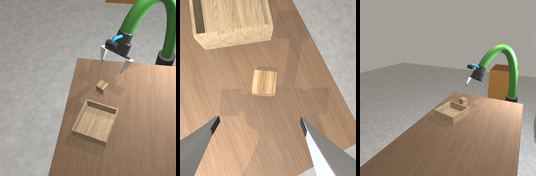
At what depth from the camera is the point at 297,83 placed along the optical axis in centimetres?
27.0

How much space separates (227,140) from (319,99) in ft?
0.71

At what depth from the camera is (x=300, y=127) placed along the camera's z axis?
0.838ft

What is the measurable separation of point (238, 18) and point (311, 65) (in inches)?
8.09

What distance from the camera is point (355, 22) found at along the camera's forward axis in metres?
1.27

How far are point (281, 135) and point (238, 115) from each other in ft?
0.33

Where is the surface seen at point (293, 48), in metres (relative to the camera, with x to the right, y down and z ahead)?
(0.060, -0.095, 0.281)

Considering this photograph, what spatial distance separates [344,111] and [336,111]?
17 mm

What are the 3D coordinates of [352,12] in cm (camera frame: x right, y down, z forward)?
(90.1, -80.8, 128.9)

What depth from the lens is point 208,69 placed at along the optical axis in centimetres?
25.6

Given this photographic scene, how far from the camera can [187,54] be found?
256 millimetres

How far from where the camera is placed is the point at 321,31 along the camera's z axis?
122.2 cm

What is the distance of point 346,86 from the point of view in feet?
3.80

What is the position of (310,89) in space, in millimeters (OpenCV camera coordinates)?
(97, 3, 270)

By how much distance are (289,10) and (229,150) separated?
353 millimetres

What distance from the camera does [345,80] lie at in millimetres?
1166

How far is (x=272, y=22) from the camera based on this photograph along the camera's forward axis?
23.1 cm
